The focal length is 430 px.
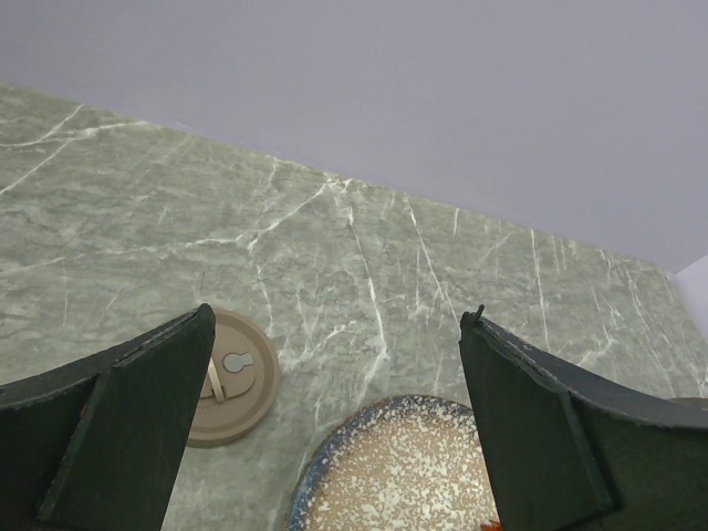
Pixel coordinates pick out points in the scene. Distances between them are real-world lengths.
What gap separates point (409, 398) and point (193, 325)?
31.9 centimetres

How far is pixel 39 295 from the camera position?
353 millimetres

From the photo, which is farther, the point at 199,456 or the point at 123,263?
the point at 123,263

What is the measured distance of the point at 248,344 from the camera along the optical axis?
0.388 metres

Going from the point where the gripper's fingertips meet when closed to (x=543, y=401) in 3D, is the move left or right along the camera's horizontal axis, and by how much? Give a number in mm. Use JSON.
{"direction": "right", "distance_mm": 43}

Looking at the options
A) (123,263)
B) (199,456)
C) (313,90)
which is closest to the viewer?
(199,456)

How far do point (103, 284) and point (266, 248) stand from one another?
161mm

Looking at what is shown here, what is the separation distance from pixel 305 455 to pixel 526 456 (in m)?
0.308

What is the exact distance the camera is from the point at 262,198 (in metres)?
0.515

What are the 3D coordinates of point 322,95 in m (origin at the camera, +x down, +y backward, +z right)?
(-0.207, -0.517, -0.036)

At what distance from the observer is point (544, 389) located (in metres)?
0.083

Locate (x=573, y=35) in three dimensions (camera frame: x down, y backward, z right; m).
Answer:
(-0.259, -0.478, 0.247)

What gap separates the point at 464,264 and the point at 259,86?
345 mm

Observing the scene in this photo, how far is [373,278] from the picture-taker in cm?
51.3

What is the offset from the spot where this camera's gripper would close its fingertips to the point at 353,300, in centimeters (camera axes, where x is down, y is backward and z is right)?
(1.8, -33.2, 0.7)

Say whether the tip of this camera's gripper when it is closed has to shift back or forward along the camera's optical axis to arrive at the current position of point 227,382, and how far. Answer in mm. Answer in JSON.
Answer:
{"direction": "forward", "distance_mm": 208}

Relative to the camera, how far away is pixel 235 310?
1.368 ft

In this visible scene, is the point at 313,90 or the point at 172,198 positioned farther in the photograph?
the point at 313,90

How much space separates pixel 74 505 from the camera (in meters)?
0.078

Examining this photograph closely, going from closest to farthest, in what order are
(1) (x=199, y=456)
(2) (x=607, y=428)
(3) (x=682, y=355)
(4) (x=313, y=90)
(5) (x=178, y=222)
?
(2) (x=607, y=428) < (1) (x=199, y=456) < (5) (x=178, y=222) < (4) (x=313, y=90) < (3) (x=682, y=355)

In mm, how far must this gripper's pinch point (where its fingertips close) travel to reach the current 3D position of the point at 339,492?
258

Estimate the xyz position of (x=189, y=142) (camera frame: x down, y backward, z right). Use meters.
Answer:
(-0.152, -0.520, -0.196)

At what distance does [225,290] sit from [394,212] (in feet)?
0.886

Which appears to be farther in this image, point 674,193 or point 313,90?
point 674,193

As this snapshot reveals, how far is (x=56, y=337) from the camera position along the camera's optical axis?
341 mm

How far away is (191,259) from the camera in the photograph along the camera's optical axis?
42.9 centimetres

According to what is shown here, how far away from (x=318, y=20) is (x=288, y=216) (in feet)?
0.696
